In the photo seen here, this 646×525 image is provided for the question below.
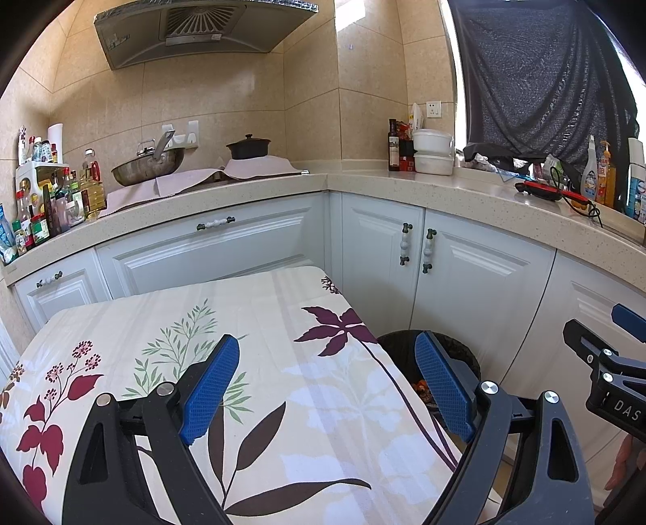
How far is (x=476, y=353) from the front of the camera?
55.0 cm

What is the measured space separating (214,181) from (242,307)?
50.2 centimetres

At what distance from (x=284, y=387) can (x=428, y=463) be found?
0.178 m

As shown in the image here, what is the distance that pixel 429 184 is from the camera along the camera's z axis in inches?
20.34

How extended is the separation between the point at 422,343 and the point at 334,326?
0.262m

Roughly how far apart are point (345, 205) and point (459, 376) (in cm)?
80.6

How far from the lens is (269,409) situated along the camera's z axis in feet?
0.758

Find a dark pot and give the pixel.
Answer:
[248,148]

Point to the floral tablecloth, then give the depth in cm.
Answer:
(259, 307), 41.3 cm

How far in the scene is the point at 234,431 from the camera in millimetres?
202

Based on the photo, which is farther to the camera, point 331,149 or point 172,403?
point 331,149

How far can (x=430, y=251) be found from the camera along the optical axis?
0.585 m

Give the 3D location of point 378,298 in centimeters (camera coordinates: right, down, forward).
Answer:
(17.9, 9.3, 83.5)

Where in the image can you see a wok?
[147, 166]

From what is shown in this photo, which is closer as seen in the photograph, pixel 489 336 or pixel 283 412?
pixel 283 412

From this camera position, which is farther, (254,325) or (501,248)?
(501,248)

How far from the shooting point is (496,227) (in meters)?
0.432

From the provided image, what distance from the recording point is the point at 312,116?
0.997 metres

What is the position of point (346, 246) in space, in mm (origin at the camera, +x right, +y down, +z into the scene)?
(73, -90, 904)

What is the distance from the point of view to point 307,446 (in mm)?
191
